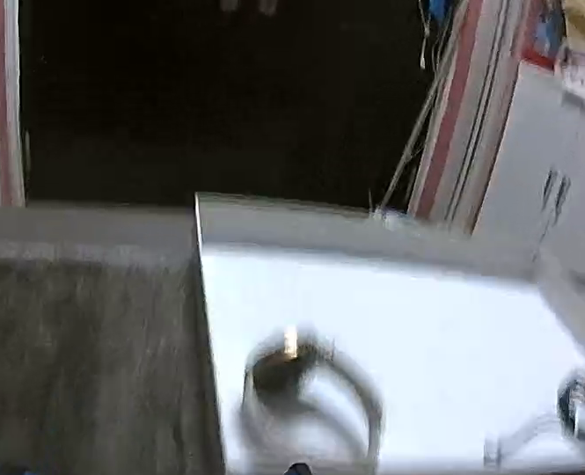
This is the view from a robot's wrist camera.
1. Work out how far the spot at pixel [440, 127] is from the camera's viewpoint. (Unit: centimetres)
195.6 cm
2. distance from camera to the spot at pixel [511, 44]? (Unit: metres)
1.596 m
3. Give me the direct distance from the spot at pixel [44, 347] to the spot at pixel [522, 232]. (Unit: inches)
62.5 in
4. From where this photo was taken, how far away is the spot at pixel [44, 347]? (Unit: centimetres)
27.9 cm
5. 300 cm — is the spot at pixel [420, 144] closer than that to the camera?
yes
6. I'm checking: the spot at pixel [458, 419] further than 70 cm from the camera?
no
